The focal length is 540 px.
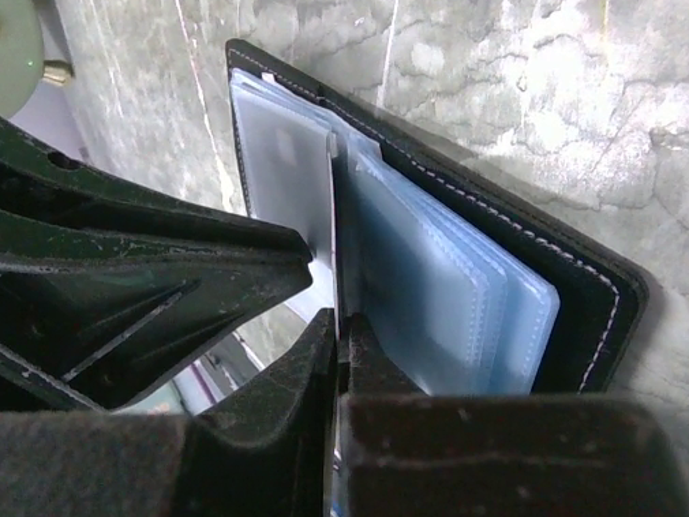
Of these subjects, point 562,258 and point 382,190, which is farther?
point 382,190

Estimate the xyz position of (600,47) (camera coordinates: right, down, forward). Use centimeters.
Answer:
(3.9, -3.2, 8.0)

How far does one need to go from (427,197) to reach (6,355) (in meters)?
0.122

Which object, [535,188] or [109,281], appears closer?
[535,188]

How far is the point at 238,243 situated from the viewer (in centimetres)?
17.5

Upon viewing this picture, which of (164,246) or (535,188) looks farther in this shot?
(164,246)

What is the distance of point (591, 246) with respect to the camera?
9.4cm

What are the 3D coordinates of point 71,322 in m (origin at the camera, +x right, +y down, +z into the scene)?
(-0.083, 0.019, 0.165)

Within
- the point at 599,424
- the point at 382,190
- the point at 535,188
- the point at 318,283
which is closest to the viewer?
the point at 599,424

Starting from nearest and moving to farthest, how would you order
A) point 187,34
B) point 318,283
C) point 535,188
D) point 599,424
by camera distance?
point 599,424 < point 535,188 < point 318,283 < point 187,34

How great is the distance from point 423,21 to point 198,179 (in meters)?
0.215

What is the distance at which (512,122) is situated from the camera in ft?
0.329

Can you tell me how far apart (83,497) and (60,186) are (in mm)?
149

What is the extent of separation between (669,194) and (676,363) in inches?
1.22

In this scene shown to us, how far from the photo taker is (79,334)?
16.7 centimetres

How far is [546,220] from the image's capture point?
0.100 meters

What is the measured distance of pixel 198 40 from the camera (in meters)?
0.218

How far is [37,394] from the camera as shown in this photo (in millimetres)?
161

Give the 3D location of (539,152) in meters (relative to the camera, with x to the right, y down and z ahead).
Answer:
(0.036, -0.020, 0.098)

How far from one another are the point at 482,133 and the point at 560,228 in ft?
0.083

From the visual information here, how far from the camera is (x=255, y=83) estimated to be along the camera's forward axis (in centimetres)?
17.1

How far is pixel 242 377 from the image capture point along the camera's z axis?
40.6 cm

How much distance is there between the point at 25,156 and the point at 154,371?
78mm
